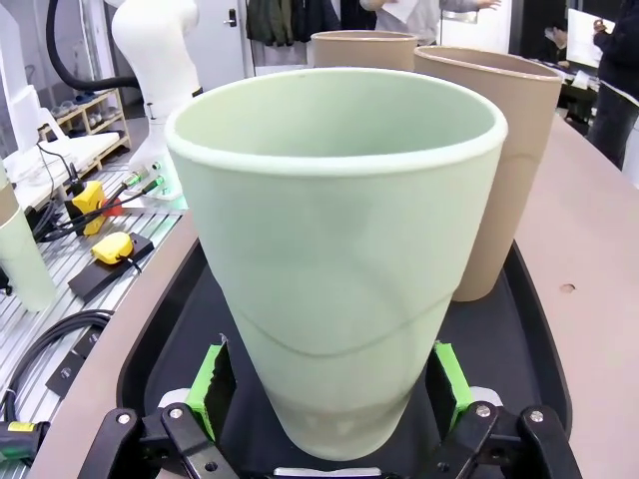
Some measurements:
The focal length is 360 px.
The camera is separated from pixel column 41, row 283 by 0.435 m.
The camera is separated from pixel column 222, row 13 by 3.283 m.
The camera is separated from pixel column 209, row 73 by 3.731 m.
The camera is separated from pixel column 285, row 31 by 3.233 m.
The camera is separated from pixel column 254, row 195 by 0.061 m.
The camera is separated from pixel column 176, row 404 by 0.095 m.
